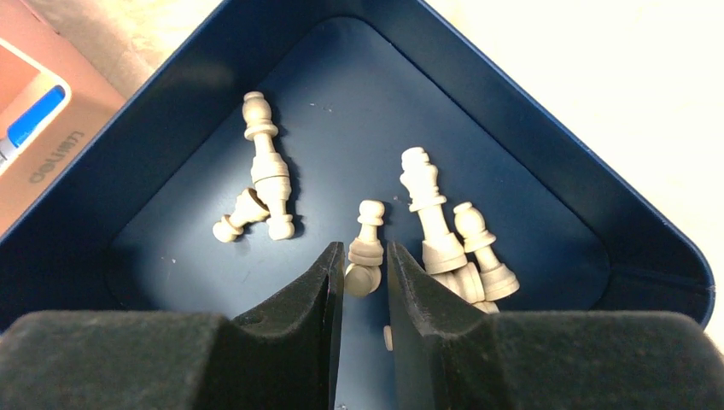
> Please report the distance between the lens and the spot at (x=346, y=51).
177 mm.
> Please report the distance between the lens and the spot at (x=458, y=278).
156 mm.
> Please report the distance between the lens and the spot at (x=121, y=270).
182 mm.
